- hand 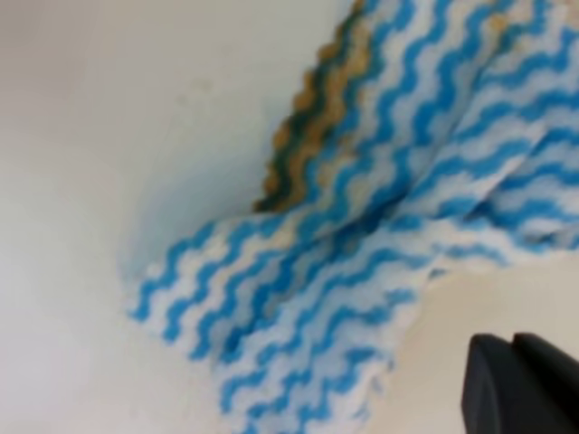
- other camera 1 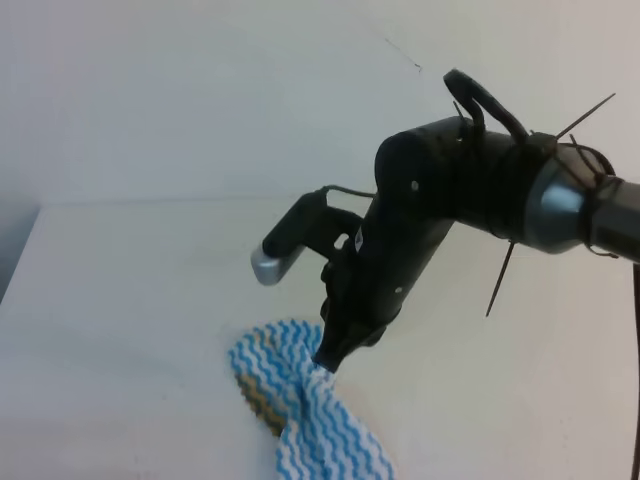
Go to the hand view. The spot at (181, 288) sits 22.9 cm from the camera.
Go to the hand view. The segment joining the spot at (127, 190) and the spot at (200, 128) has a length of 4.3 cm.
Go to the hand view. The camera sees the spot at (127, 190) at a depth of 24.1 cm.
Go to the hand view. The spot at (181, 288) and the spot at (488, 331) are 13.2 cm apart.
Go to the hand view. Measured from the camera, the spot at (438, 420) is 24.6 cm away.
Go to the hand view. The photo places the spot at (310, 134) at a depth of 22.7 cm.
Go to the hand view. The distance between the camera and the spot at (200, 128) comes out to 23.3 cm.
